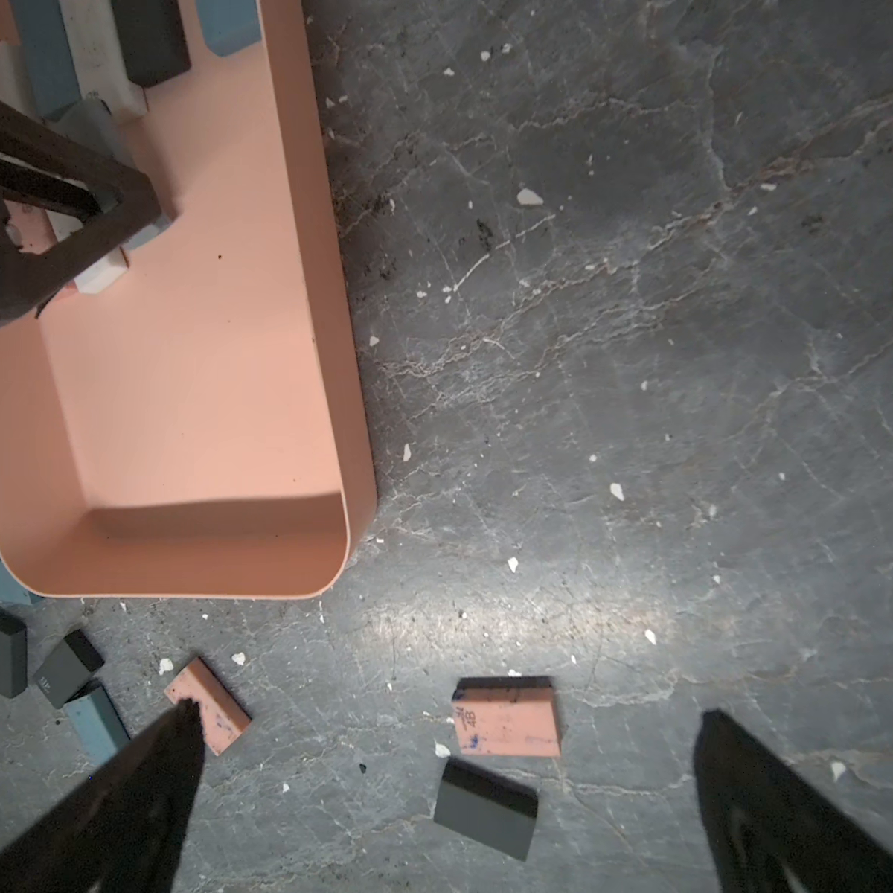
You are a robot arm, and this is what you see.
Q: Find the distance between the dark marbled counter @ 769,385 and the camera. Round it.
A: 7 inches.
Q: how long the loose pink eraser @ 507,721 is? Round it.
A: 2 inches.
